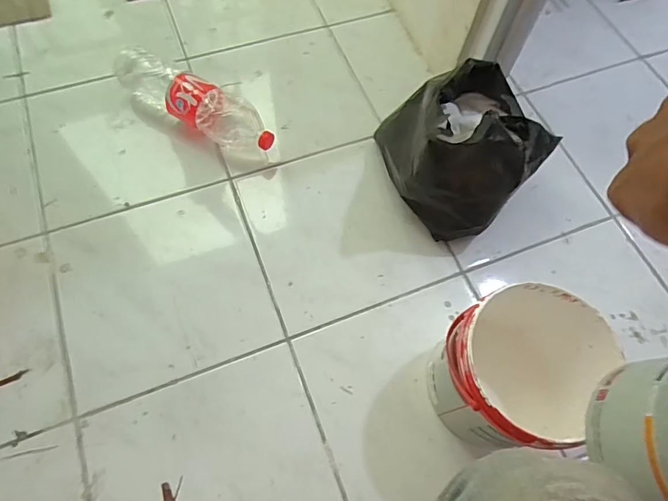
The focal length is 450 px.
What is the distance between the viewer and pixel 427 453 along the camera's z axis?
624 millimetres

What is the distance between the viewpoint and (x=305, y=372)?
65.1cm

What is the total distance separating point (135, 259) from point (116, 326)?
0.110 m

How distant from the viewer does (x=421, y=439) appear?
0.632 metres

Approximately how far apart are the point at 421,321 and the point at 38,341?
553 millimetres

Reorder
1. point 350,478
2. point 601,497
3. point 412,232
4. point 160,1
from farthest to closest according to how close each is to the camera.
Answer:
point 160,1 > point 412,232 > point 350,478 > point 601,497

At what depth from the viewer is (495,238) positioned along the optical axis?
755mm

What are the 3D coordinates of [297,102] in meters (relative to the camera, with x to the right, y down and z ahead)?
(-0.070, -0.285, 0.872)

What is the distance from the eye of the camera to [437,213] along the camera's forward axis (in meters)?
0.694

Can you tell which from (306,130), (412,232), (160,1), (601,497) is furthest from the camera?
(160,1)

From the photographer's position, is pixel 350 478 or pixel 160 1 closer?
pixel 350 478

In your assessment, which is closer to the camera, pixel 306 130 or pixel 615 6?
pixel 306 130

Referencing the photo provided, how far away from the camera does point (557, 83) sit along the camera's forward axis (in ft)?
2.961

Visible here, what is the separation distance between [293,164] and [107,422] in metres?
0.493

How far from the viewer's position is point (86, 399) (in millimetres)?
625

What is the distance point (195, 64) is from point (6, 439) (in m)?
0.680

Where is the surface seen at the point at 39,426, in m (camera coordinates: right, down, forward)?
(-0.397, 0.237, 0.611)

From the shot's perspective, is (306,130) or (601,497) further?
(306,130)

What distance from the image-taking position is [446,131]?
1.916ft

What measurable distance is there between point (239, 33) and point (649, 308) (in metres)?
0.908

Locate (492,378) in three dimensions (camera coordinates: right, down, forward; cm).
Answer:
(21.9, 17.7, 62.5)

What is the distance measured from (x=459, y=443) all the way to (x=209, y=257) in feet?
1.521

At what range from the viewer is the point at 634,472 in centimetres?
39.5
